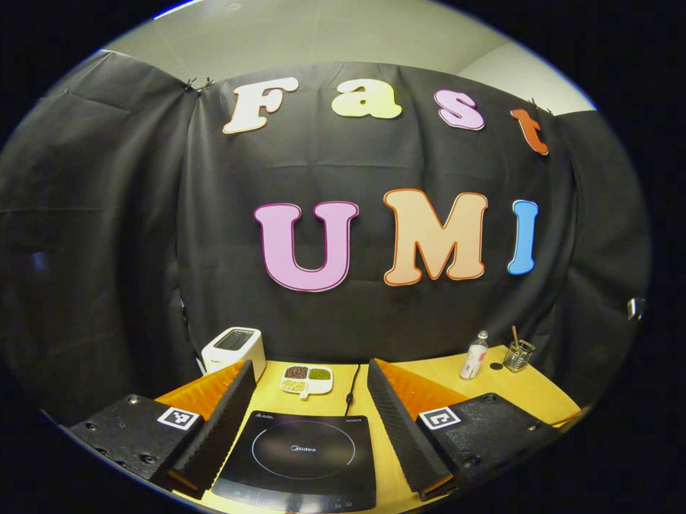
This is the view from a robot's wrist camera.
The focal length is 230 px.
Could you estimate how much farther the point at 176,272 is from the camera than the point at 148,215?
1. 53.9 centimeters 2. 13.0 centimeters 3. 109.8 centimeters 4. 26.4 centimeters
2
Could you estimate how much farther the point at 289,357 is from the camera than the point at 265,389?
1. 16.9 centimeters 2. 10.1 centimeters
1
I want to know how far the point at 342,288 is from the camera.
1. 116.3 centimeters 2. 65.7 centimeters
2
